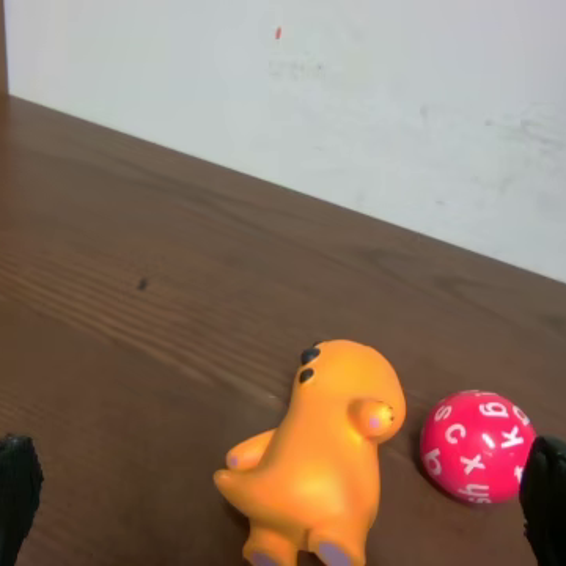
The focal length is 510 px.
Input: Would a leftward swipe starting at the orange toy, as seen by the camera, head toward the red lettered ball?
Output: no
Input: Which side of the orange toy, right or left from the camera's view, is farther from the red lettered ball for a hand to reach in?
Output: left
